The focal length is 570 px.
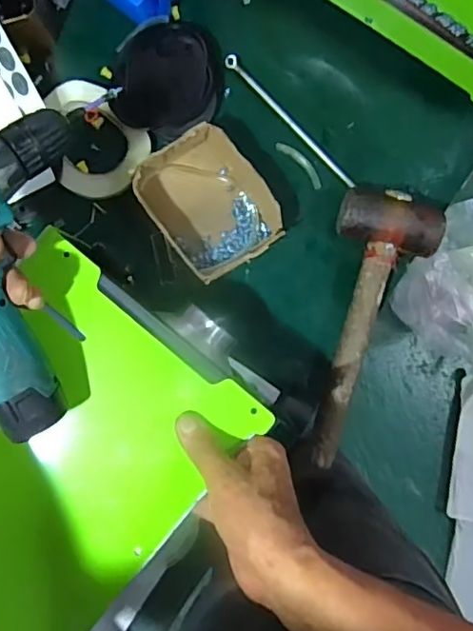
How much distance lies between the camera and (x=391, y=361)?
4.424 feet

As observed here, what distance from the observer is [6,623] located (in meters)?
0.450

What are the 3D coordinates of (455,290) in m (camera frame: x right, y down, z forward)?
(0.396, -0.048, 1.065)

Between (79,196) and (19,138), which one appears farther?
(79,196)

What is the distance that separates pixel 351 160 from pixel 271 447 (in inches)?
12.73

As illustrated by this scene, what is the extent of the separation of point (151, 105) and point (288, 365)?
30.8 centimetres

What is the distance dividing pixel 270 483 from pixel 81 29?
503 mm

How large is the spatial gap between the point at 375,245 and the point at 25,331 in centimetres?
34.6

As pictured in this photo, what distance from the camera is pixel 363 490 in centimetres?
90.4

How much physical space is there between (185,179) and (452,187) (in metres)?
0.284

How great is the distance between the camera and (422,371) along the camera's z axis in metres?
1.346

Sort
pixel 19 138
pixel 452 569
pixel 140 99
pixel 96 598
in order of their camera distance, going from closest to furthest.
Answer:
pixel 19 138 → pixel 96 598 → pixel 140 99 → pixel 452 569

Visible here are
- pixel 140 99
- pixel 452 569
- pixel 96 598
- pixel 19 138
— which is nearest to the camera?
pixel 19 138

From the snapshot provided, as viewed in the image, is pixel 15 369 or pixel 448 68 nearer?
pixel 15 369

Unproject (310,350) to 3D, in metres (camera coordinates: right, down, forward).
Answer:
(0.076, 0.035, 0.605)

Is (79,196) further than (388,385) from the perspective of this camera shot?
No

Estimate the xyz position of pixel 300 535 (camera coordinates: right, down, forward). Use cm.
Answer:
(4.1, 14.5, 39.6)

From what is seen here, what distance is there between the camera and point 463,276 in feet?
3.512

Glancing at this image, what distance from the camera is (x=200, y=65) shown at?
0.559 metres

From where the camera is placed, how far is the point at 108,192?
1.887 feet

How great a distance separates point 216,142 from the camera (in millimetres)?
584

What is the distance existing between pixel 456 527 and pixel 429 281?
0.604 metres

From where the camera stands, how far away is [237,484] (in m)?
0.407
